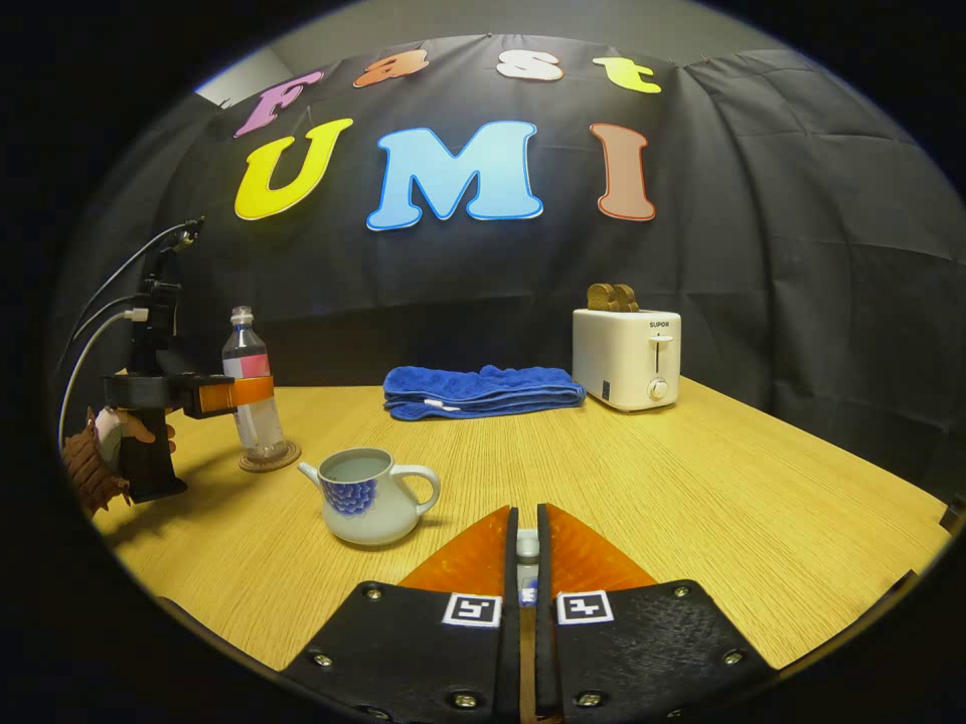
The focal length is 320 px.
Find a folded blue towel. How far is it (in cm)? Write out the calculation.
Pixel: (482, 390)
Edges: (384, 393), (585, 391)
Apparent size = sqrt((585 - 384)^2 + (393 - 391)^2) = 201 px
Real size ≈ 33.7 cm
Distance = focal length * real size / apparent size = 320 * 33.7 / 201 = 53.7 cm
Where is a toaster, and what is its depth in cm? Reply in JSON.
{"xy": [628, 357], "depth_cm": 45.6}
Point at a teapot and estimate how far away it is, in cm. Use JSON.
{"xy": [371, 498], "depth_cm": 17.6}
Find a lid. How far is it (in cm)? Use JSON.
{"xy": [528, 548], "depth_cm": 10.1}
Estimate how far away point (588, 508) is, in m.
0.238
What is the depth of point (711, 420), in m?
0.411
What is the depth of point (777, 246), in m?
0.511
